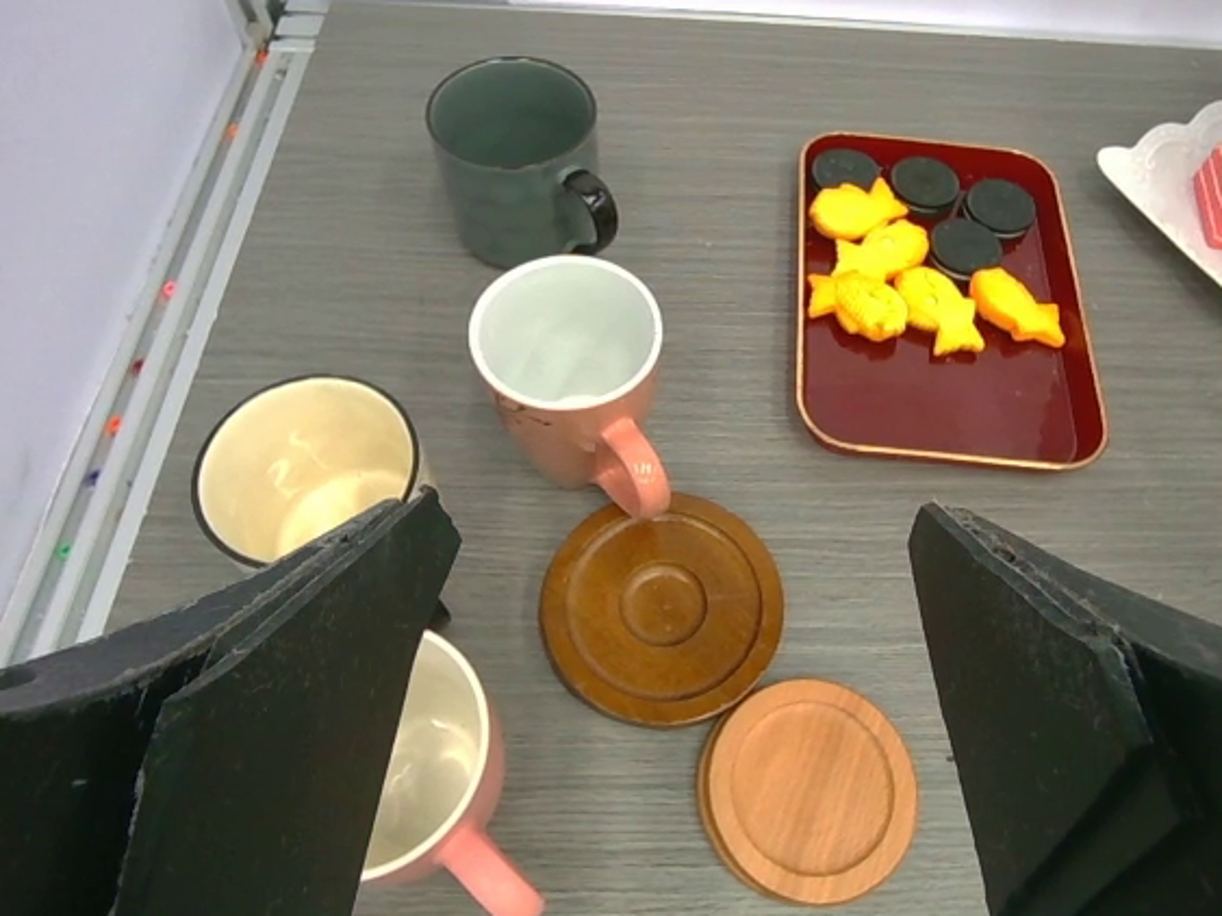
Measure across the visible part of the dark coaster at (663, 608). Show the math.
True size ≈ 11.1 cm
Edges: (540, 635), (781, 590)
Size in the image = √((781 - 540)² + (635 - 590)²) = 245 px
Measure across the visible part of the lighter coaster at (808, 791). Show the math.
True size ≈ 9.1 cm
Edges: (699, 793), (917, 793)
Size in the image = 917 - 699 = 218 px
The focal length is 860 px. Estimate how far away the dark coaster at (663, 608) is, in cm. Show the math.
Depth = focal length · true size / size in the image = 860 · 11.1 / 245 = 39.0 cm
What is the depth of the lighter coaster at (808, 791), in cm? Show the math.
Depth = focal length · true size / size in the image = 860 · 9.1 / 218 = 35.9 cm
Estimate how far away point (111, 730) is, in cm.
6.5
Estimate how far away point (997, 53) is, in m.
0.64
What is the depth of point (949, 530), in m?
0.13
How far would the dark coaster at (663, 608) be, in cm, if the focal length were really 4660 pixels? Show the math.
Depth = focal length · true size / size in the image = 4660 · 11.1 / 245 = 211.1 cm
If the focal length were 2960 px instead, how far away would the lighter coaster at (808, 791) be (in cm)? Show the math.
Depth = focal length · true size / size in the image = 2960 · 9.1 / 218 = 123.6 cm
